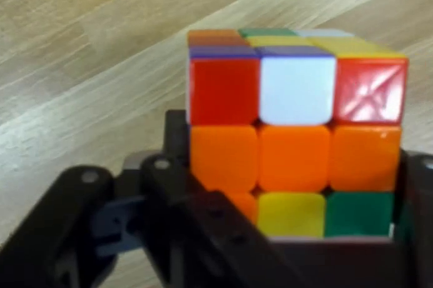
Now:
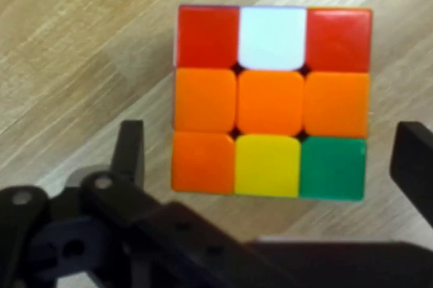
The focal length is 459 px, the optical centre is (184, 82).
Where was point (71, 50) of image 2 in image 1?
[51, 15]
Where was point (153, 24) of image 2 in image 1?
[127, 7]
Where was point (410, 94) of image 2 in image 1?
hidden
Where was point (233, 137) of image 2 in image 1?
moved
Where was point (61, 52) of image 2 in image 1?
[42, 15]
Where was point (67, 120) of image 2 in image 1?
[38, 75]
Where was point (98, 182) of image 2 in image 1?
on the gripper
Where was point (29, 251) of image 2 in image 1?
on the gripper
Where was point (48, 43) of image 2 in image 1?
[32, 5]
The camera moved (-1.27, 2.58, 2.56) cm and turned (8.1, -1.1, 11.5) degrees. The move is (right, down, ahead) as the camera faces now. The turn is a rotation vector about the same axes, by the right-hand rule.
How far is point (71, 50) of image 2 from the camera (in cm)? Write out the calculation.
Match in image 1: (51, 15)
Lens distortion: small
Corrected for the turn = (51, 15) rotated by (-8.1, 1.1, -11.5) degrees = (57, 107)
Shift in y = 107 - 50 = 57 px
Pixels from centre = 107 - 82 = 25 px
Depth = (focal length · move down - pixels from centre · move ahead) / shift = (459 · 2.58 - 25 · 2.56) / 57 = (1184.22 - 64) / 57 = 1120.22 / 57 = 19.7 cm
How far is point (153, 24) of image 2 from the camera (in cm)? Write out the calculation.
Match in image 1: (127, 7)
Lens distortion: small
Corrected for the turn = (127, 7) rotated by (-8.1, 1.1, -11.5) degrees = (129, 84)
Shift in y = 84 - 24 = 60 px
Pixels from centre = 84 - 82 = 2 px
Depth = (focal length · move down - pixels from centre · move ahead) / shift = (459 · 2.58 - 2 · 2.56) / 60 = (1184.22 - 5.12) / 60 = 1179.1 / 60 = 19.7 cm
